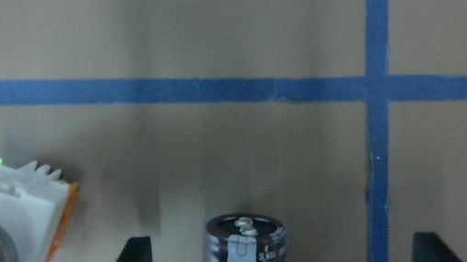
Query: How far does the capacitor at pixel (245, 243) sit from the gripper fingertips? Use centimeters. Roughly is fine. Format: JSON
Result: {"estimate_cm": 2}
